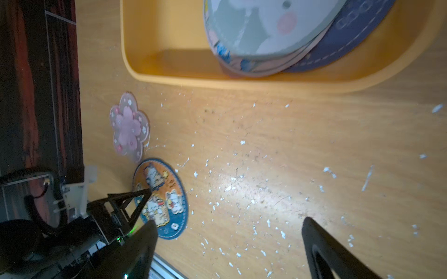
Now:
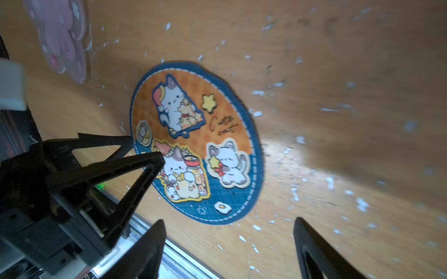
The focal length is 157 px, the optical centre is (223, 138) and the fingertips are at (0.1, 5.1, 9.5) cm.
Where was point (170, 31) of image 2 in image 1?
[193, 147]
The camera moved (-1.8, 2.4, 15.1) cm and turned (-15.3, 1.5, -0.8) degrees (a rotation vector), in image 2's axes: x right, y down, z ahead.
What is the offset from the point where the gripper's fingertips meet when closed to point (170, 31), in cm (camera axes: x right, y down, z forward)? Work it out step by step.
Same point in image 1: (193, 147)
Lens distortion: small, but non-square pixels can throw off triangulation
Depth by eye ≈ 13.7 cm
Right of the camera ≈ -4.7 cm
Down from the camera ≈ -8.7 cm
From the fingertips = (right, down, depth) − fingertips = (-4.7, -8.7, 13.7) − (0.1, 5.1, 9.5) = (-4.8, -13.8, 4.2) cm
Between the fingers? no
